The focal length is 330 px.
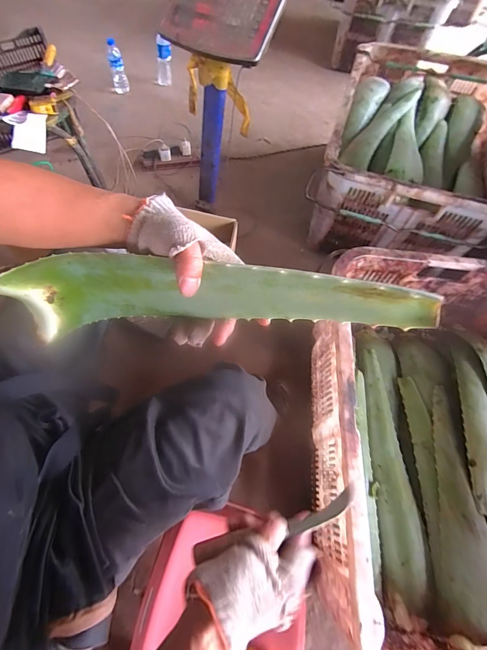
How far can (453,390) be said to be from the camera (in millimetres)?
870

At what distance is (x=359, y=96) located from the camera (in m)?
1.041

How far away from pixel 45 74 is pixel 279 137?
0.926 m

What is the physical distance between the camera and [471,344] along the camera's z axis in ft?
2.805

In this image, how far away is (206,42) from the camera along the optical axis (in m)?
0.628

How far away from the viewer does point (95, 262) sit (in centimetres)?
31.3

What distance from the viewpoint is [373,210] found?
0.881 metres

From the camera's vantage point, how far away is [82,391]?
51.7 centimetres

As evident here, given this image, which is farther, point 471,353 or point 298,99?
point 298,99

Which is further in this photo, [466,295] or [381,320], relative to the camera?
[466,295]

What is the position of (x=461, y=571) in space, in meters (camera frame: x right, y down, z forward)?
(0.403, 0.457, 0.735)

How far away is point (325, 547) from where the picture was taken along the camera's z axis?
2.148 ft

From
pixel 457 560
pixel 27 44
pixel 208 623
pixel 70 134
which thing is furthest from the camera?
pixel 27 44

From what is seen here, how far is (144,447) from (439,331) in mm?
782

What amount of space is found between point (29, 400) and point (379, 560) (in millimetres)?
700

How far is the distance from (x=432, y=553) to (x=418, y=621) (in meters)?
0.119

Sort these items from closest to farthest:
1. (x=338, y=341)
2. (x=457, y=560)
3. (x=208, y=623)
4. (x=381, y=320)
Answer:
(x=381, y=320) → (x=208, y=623) → (x=338, y=341) → (x=457, y=560)

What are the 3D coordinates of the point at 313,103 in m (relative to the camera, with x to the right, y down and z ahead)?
(0.312, -1.037, 1.472)

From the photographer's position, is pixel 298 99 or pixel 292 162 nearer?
pixel 292 162

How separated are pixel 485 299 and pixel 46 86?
4.083 feet

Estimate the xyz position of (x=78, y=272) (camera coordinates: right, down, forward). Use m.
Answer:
(-0.180, -0.059, 0.331)

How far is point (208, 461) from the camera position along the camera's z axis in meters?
0.422

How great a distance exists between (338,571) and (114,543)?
0.387 m
